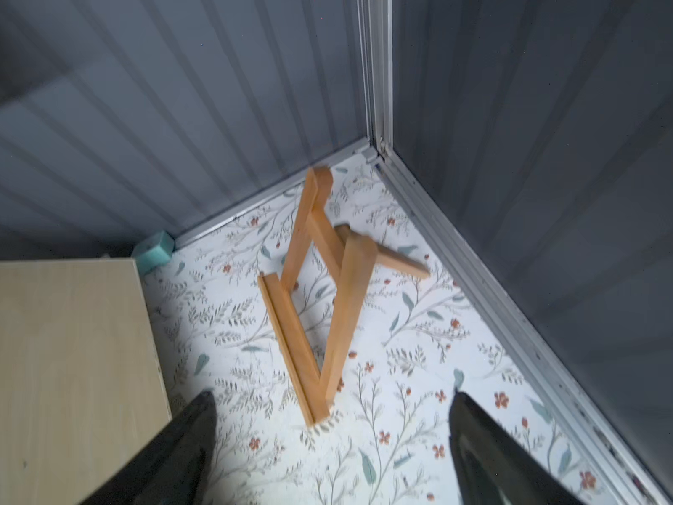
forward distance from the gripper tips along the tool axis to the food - can't see any food
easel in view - yep
